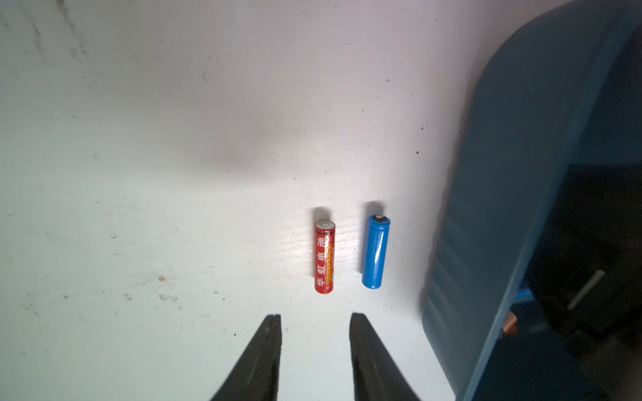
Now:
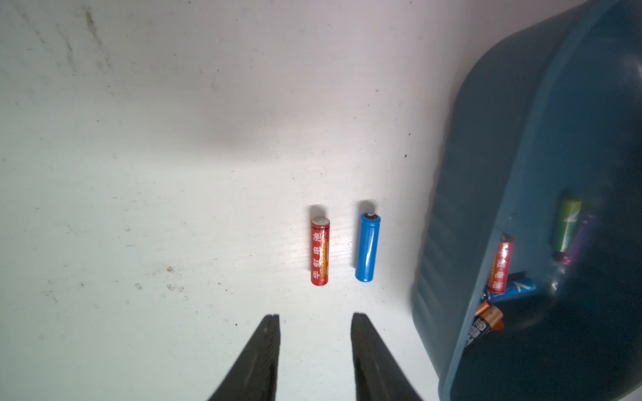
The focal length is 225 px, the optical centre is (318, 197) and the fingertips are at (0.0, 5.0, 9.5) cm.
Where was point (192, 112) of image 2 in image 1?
[181, 107]
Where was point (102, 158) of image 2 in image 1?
[82, 158]
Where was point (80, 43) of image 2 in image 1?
[49, 26]
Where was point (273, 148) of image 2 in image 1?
[272, 146]
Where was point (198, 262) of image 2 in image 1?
[192, 270]
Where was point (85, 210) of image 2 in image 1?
[65, 217]
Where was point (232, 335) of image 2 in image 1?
[231, 345]
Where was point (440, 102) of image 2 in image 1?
[456, 93]
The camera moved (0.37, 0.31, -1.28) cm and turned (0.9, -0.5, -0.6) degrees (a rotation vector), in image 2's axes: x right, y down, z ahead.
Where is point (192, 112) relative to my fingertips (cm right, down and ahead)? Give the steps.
Same point in image 1: (181, 107)
Lens distortion: small
With the camera's turn undone = (181, 107) rotated by (-0.9, 0.5, 0.6) degrees = (185, 110)
Parallax in x = 185 - 192 = -7 px, too small to triangulate
Depth ≈ 12.9 cm
Right of the camera ≈ -7.2 cm
Down from the camera ≈ -4.6 cm
Offset = (right, down, depth) - fingertips = (-7.2, -4.6, 12.9) - (0.0, 5.0, 9.5) = (-7.2, -9.6, 3.4) cm
Between the fingers? no
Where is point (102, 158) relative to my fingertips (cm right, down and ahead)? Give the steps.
Same point in image 1: (82, 158)
Lens distortion: small
With the camera's turn undone = (82, 158) rotated by (-0.9, 0.5, 0.6) degrees = (87, 160)
Parallax in x = 87 - 102 = -15 px
Pixels from centre = 87 - 318 = -231 px
Depth = (focal length * move right - pixels from centre * move ahead) / parallax = (225 * 0.37 - (-231) * (-1.28)) / (-15) = (83.25 - 295.68) / (-15) = -212.43 / (-15) = 14.2 cm
Right of the camera ≈ -13.7 cm
Down from the camera ≈ -2.3 cm
Offset = (right, down, depth) - fingertips = (-13.7, -2.3, 14.2) - (0.0, 5.0, 9.5) = (-13.7, -7.3, 4.7) cm
Between the fingers? no
